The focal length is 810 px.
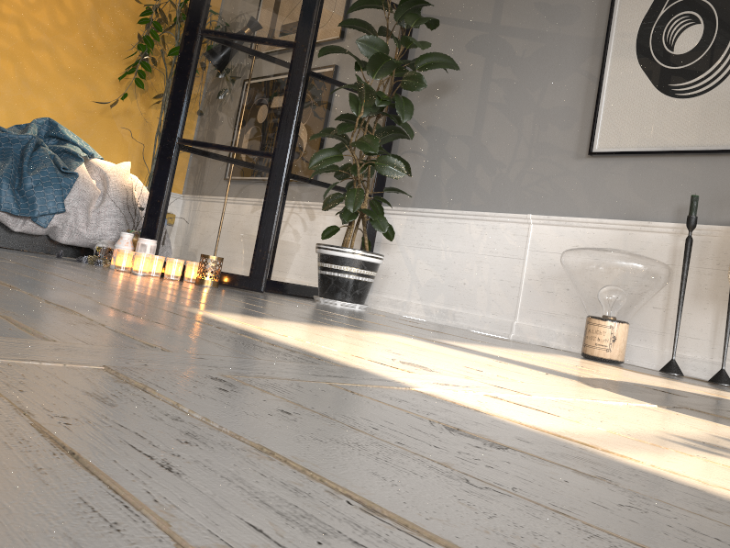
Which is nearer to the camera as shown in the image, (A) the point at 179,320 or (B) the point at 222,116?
(A) the point at 179,320

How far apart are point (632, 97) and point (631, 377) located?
1555mm

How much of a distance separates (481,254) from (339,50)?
1.25 meters

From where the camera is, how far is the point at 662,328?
326 centimetres

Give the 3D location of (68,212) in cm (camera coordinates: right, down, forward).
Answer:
(-146, -31, 405)

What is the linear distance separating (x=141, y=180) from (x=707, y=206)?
15.6 feet

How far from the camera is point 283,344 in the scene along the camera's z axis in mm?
1589

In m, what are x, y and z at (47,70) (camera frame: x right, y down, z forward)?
(-2.39, -1.54, 6.11)

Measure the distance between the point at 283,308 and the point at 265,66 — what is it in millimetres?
1501

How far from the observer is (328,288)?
410cm

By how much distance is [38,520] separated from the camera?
428 mm

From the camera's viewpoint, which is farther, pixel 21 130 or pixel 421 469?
pixel 21 130

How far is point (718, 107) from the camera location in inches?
124

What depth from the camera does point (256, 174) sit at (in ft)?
12.8

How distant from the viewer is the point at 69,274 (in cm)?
277

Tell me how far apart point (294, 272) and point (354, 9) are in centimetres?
146

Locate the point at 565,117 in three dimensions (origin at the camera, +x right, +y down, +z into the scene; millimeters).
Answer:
(959, -748, 3796)

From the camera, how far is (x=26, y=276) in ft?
7.27

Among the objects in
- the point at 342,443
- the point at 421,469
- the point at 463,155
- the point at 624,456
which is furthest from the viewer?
the point at 463,155

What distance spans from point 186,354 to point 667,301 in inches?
101

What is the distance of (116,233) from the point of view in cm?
418

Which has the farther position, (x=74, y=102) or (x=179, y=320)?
(x=74, y=102)

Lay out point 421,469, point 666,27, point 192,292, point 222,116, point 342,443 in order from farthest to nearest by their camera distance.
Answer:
point 222,116
point 666,27
point 192,292
point 342,443
point 421,469
